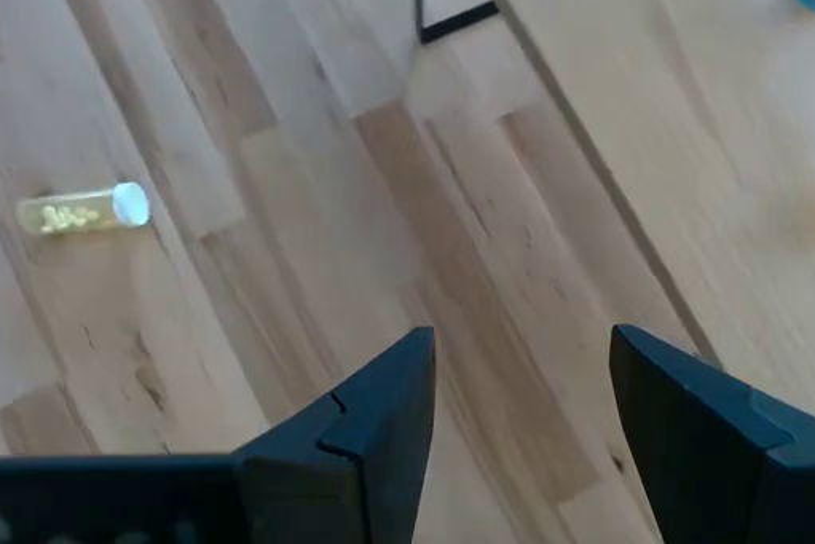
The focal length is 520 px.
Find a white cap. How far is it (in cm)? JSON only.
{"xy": [129, 206], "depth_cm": 31.2}
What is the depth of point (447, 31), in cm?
37.4
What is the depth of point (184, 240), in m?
0.328
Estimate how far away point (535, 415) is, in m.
0.332
